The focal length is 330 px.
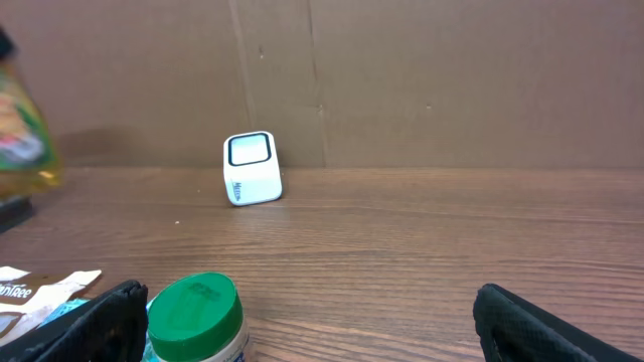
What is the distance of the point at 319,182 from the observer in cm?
59.6

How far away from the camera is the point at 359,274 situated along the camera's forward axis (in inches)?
14.48

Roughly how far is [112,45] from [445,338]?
0.792 meters

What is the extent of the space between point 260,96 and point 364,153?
0.756ft

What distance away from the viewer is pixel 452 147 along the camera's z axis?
579 millimetres

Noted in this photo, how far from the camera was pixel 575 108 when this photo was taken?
50.3cm

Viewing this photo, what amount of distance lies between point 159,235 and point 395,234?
345mm

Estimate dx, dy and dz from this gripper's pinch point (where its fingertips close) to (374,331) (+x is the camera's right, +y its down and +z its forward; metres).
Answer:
(0.051, 0.105, 0.203)

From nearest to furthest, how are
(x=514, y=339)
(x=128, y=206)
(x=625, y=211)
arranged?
(x=514, y=339)
(x=625, y=211)
(x=128, y=206)

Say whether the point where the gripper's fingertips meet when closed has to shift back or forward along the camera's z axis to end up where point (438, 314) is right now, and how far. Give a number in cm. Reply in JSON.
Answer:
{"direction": "forward", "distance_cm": 21.2}

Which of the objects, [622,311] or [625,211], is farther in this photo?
[625,211]

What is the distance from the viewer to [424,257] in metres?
0.381

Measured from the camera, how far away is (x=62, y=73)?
0.753m

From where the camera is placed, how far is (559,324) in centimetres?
6.8

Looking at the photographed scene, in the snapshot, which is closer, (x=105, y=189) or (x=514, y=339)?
(x=514, y=339)

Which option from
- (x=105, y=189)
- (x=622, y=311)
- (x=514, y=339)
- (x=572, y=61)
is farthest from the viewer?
(x=105, y=189)

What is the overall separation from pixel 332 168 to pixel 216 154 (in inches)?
10.37

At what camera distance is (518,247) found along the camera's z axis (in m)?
0.379

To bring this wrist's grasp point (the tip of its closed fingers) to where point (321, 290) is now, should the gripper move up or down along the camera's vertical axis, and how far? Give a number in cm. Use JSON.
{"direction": "down", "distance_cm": 8.5}

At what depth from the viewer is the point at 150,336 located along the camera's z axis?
0.721ft

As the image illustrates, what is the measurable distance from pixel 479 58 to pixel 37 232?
2.514 feet

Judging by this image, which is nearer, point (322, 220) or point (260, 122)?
point (322, 220)

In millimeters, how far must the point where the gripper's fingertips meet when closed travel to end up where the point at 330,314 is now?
248

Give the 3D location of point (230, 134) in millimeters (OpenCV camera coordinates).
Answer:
(-185, -95, 686)

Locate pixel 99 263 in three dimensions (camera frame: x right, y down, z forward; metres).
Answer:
(-0.296, 0.114, 0.435)

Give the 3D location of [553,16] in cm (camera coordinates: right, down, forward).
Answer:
(33.5, -23.2, 46.0)

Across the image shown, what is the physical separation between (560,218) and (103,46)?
0.883m
